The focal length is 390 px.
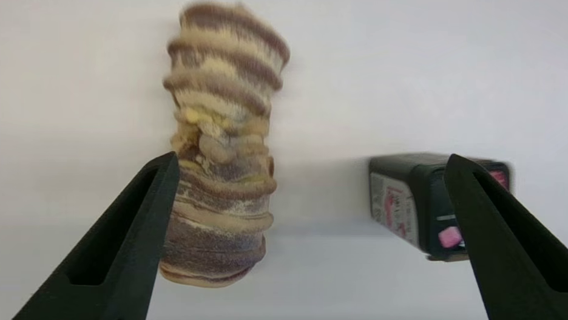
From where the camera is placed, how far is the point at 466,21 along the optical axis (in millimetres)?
293

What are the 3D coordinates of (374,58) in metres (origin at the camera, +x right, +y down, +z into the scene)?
(0.063, -0.071, 0.282)

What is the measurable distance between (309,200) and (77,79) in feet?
0.569

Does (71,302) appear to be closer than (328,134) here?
Yes

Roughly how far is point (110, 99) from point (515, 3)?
0.973 feet

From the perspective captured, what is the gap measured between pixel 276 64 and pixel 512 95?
18.8 cm

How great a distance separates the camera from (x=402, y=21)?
285 mm

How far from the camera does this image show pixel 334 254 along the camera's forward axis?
28.3 centimetres

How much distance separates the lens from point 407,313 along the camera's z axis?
0.293m

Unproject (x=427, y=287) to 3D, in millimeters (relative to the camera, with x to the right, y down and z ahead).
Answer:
(109, 97, 295)

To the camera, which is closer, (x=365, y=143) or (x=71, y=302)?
(x=71, y=302)

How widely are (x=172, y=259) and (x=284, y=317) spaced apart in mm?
112

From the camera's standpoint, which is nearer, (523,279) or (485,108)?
(523,279)

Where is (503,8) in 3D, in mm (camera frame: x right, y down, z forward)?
(161, -110, 297)

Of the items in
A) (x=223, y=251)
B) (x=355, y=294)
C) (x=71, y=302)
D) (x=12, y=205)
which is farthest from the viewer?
(x=355, y=294)

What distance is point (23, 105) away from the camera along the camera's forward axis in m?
0.247

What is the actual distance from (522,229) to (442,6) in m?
0.233

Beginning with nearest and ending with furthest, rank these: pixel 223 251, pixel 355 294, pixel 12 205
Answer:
pixel 223 251, pixel 12 205, pixel 355 294

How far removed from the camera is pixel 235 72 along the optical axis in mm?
217

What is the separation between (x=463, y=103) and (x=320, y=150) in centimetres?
11.4

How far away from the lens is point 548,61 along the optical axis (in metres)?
0.304

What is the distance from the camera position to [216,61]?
0.213 meters

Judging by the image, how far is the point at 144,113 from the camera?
0.850 ft
